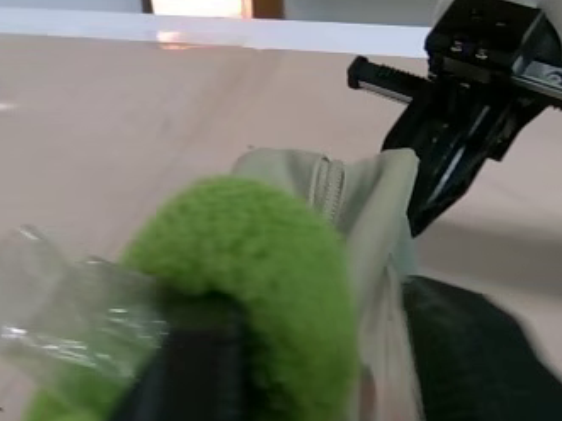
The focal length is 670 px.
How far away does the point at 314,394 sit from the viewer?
9.3 cm

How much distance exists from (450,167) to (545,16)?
65mm

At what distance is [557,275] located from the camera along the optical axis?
38.4 cm

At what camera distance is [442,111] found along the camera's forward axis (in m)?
0.265

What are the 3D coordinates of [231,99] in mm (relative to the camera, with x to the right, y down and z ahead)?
(-42, -95, 589)

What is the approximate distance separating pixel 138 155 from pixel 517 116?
0.311 m

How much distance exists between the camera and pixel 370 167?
208 millimetres

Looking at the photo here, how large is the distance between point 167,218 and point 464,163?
0.170 meters

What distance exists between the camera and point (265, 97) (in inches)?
23.29

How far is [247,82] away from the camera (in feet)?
2.034

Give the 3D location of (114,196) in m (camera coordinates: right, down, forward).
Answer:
(-0.114, -0.010, 0.461)

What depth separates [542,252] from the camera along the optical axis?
0.402 metres

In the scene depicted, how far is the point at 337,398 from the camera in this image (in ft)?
0.314

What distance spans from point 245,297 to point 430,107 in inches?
7.59

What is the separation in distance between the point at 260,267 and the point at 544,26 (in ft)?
0.666

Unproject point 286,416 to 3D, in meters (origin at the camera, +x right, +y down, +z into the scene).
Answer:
(0.001, 0.029, 0.092)

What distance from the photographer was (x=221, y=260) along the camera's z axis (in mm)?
94
